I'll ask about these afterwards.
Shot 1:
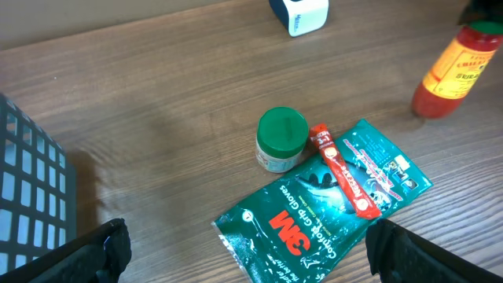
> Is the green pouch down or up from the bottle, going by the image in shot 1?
Down.
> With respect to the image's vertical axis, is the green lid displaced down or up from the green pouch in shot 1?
Up.
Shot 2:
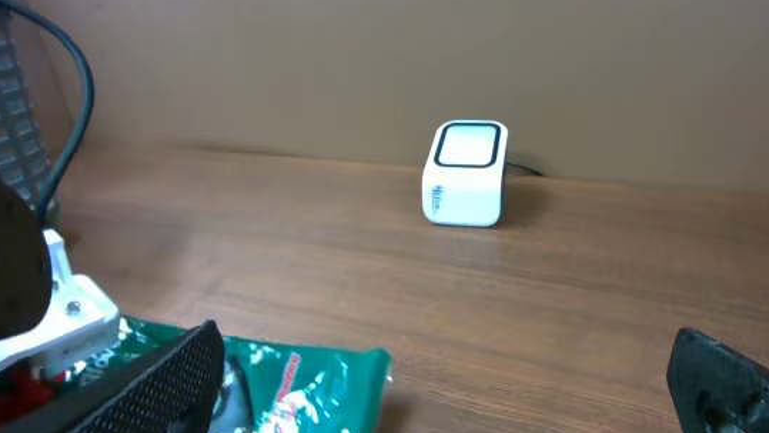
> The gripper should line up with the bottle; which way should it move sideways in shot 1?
Right.
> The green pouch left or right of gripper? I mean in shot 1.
Right.
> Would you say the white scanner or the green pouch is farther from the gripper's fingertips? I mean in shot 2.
The white scanner.
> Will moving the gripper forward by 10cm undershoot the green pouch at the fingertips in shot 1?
Yes.
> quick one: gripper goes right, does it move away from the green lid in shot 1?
No.
